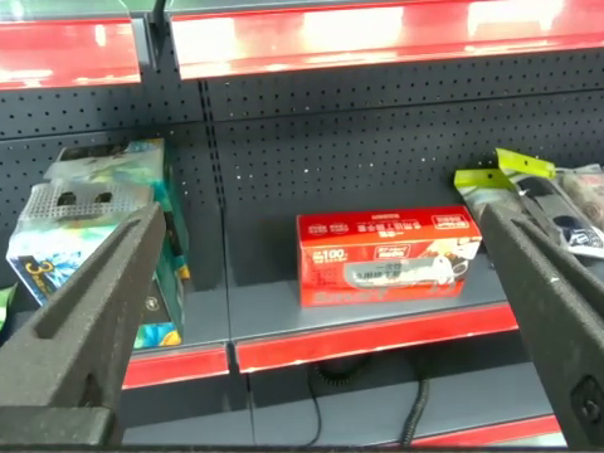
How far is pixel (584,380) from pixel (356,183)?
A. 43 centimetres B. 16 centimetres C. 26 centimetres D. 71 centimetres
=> D
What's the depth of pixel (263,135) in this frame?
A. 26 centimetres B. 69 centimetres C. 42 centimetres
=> B
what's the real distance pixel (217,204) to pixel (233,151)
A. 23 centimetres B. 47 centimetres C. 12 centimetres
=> C
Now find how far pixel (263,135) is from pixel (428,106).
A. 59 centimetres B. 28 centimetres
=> B
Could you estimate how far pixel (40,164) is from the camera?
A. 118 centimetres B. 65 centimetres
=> B
